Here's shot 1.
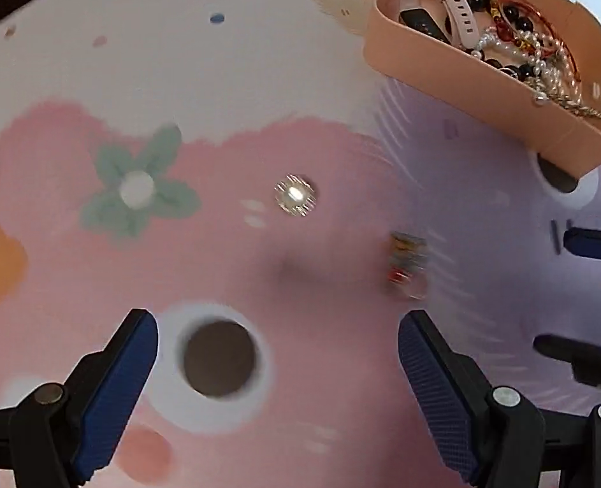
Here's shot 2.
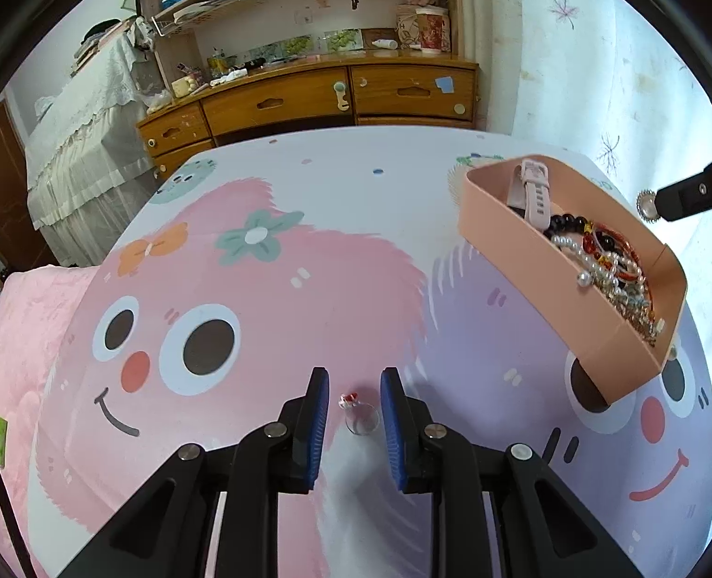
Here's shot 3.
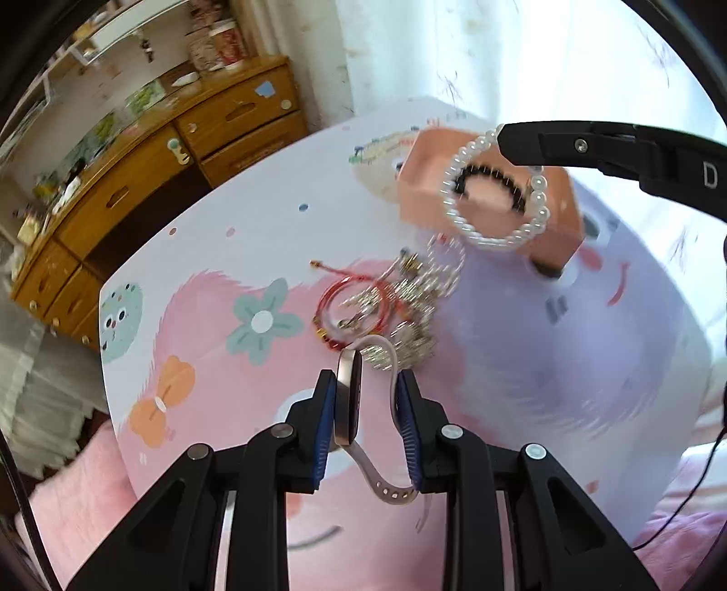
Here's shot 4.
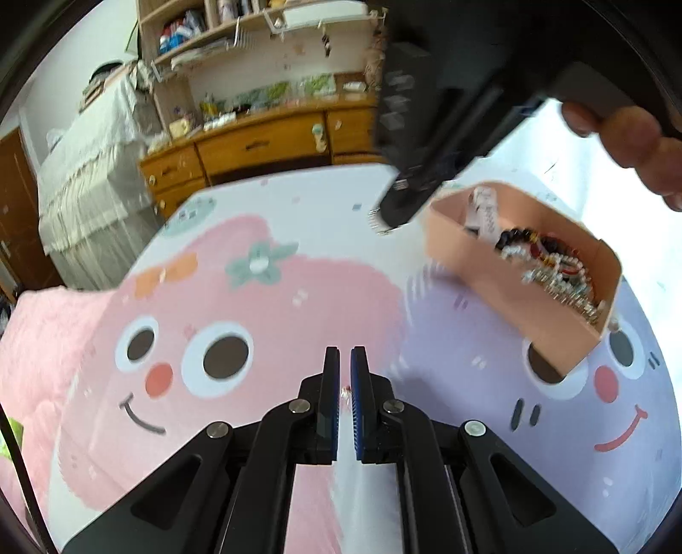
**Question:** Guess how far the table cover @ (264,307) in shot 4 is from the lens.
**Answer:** 8.5 inches.

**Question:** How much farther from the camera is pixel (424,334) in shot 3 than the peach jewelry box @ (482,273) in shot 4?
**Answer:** 1.1 inches.

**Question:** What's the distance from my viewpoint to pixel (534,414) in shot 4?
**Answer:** 4.8 inches.

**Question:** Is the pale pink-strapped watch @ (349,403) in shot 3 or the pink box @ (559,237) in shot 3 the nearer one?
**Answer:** The pale pink-strapped watch.

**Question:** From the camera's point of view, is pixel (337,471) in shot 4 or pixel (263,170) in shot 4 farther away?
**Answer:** Pixel (263,170) in shot 4.

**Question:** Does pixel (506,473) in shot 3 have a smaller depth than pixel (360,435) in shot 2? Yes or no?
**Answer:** Yes.

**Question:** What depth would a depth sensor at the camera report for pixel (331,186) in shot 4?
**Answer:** 14.1 inches.

